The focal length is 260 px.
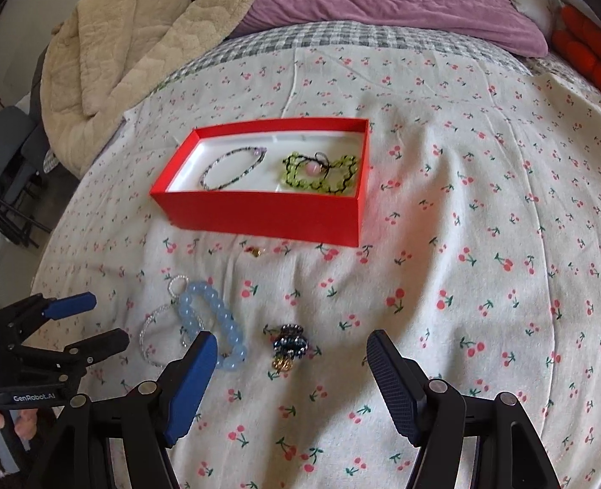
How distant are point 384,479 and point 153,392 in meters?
0.148

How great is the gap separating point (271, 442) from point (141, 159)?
40.6 centimetres

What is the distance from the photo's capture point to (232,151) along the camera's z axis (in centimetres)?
23.7

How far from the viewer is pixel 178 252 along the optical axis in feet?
0.770

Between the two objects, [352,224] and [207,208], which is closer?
[352,224]

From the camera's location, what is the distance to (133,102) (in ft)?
1.434

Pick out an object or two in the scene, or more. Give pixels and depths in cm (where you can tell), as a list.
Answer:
- thin dark-beaded bracelet (231,167)
- pink bead (313,168): 19.7 cm
- beige quilted blanket (130,43)

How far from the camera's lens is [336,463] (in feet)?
0.376

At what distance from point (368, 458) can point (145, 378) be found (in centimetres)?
18.6

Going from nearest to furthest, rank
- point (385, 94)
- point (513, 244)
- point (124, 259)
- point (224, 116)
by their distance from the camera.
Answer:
point (513, 244) < point (124, 259) < point (385, 94) < point (224, 116)

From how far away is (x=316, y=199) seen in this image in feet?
0.533

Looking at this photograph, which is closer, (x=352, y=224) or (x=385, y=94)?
(x=352, y=224)

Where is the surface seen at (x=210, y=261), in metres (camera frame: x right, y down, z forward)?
(-0.079, 0.014, 0.220)

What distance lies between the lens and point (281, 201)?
173 mm

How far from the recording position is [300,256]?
0.202m

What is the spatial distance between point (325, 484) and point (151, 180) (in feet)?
1.200

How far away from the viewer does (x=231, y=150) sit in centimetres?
23.8

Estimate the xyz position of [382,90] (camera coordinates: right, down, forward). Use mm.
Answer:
(108, -204, 291)
